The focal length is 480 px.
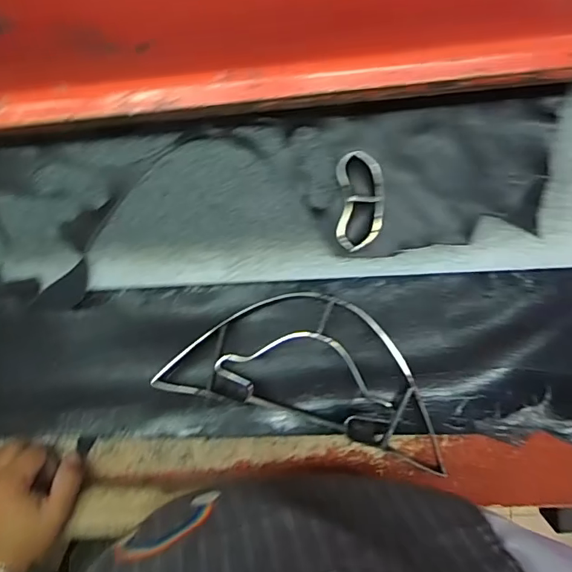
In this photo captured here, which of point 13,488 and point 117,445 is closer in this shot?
point 13,488

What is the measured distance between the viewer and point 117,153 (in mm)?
439

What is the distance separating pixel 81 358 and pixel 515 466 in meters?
0.424

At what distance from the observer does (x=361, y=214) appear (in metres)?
0.392

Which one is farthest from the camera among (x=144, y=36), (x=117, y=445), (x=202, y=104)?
(x=117, y=445)

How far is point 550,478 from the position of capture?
438 mm

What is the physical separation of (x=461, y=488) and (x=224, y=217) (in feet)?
1.078

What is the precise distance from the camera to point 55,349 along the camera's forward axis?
0.482m

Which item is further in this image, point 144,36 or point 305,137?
point 305,137

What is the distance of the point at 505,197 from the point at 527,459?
9.39 inches

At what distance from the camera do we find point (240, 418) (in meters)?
0.452

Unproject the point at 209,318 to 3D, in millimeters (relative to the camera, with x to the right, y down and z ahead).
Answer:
(-74, 31, 466)

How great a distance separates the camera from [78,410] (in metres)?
0.472

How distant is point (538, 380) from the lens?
43.4 cm

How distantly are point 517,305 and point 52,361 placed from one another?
1.503ft

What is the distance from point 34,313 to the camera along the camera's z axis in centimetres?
48.5

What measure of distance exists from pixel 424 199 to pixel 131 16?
10.41 inches

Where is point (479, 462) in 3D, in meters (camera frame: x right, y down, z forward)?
(0.178, 0.162, 0.441)

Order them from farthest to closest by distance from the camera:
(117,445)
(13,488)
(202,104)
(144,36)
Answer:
(117,445)
(13,488)
(202,104)
(144,36)

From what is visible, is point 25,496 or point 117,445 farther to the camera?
point 117,445

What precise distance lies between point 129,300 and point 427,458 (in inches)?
12.65

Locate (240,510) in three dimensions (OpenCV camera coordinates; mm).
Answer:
(-25, 124, 265)

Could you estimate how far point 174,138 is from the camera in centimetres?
42.9
